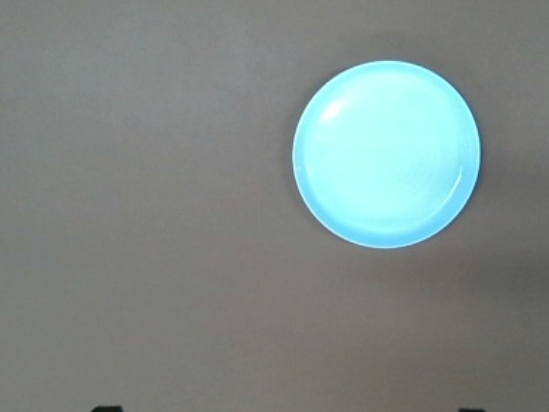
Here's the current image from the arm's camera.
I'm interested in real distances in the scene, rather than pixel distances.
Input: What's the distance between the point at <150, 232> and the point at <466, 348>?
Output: Around 36.7 centimeters.
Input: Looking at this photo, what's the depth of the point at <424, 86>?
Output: The point at <424, 86> sits about 55.0 centimeters away.
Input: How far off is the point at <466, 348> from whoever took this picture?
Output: The depth is 58.9 centimeters.
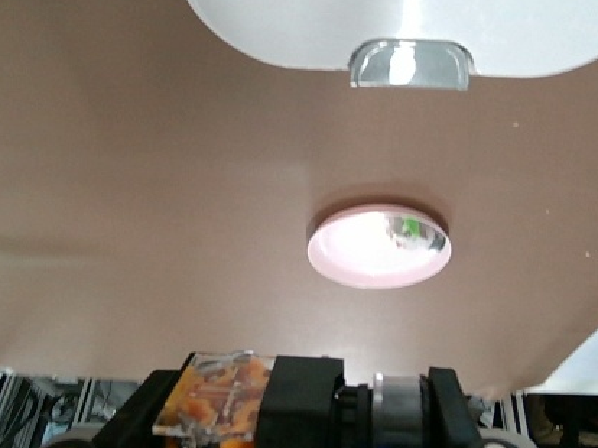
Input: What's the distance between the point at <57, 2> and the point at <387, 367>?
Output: Around 89.4 centimeters.
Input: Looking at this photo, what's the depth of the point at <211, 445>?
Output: The point at <211, 445> sits about 12.7 centimeters away.
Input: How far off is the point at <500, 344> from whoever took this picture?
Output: The depth is 99.8 centimeters.
